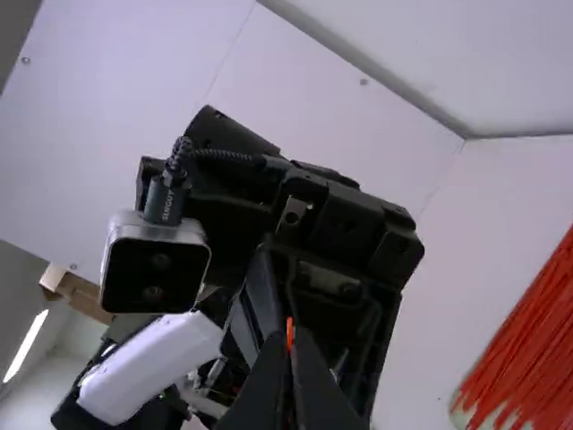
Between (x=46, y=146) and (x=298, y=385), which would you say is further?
(x=46, y=146)

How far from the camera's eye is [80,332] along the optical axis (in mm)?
4490

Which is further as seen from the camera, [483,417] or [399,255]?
[483,417]

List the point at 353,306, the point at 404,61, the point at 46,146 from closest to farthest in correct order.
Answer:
1. the point at 353,306
2. the point at 404,61
3. the point at 46,146

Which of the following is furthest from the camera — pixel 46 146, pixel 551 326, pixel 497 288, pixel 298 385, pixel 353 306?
pixel 46 146

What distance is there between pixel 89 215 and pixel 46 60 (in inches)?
13.67

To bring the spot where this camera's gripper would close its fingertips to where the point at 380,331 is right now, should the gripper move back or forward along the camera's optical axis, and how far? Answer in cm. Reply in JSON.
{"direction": "forward", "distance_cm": 4.7}

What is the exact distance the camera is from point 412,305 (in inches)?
29.30

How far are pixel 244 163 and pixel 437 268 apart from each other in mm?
635

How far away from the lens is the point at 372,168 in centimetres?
86.9

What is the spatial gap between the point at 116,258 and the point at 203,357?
177 mm

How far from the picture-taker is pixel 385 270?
15.5 centimetres

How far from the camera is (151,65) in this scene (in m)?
0.78

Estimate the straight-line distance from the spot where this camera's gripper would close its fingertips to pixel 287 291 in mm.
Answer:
40

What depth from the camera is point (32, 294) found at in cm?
344.7

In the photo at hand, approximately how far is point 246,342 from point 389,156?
0.80 metres

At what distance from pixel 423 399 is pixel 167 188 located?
0.61 m

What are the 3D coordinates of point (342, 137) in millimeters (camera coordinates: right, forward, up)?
(132, 850, 197)

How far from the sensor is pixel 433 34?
590 millimetres

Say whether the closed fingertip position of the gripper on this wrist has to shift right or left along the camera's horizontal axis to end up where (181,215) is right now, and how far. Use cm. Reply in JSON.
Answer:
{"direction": "left", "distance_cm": 4.7}

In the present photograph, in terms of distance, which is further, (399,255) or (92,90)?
(92,90)

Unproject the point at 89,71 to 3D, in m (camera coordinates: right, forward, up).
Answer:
(-0.438, 0.766, 0.326)

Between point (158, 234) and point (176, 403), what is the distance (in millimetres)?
344

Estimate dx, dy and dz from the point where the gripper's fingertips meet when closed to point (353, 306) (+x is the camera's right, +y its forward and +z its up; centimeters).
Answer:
(2.7, 5.2, -0.2)

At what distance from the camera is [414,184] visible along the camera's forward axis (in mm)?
885

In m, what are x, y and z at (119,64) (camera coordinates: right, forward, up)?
(-0.371, 0.769, 0.341)

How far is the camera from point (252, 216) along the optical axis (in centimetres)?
17.2
